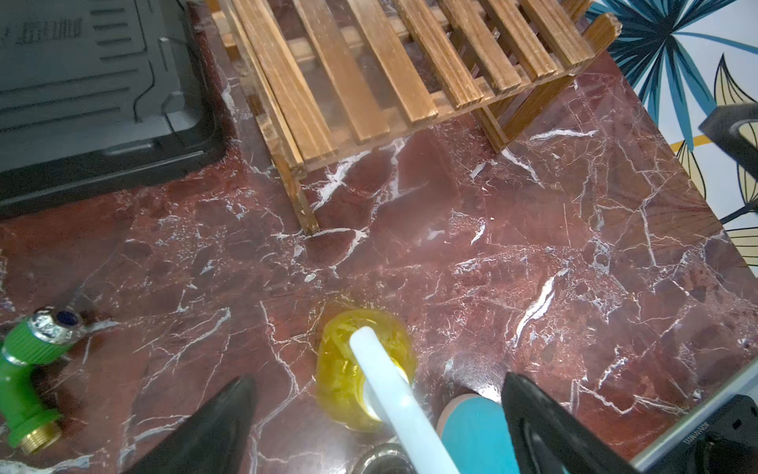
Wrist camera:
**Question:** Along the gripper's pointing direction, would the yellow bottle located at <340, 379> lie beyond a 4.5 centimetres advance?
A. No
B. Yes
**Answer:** B. Yes

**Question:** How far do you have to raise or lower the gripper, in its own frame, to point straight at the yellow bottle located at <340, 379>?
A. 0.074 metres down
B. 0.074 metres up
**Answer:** A. 0.074 metres down

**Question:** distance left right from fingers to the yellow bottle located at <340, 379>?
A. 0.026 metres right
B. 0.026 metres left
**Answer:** B. 0.026 metres left

